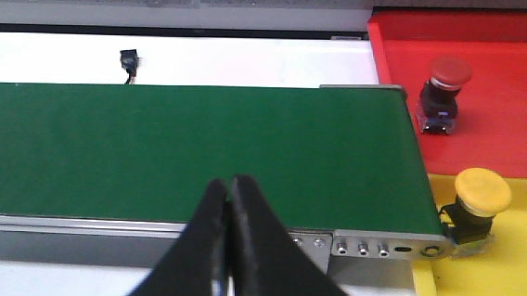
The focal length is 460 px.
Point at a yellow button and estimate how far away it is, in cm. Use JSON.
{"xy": [482, 191], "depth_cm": 33.1}
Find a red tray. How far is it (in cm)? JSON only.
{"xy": [488, 138], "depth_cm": 46.2}
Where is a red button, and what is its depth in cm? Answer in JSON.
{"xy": [451, 70], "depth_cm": 42.7}
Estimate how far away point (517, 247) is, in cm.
37.9
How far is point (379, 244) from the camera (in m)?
0.320
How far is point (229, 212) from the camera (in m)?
0.094
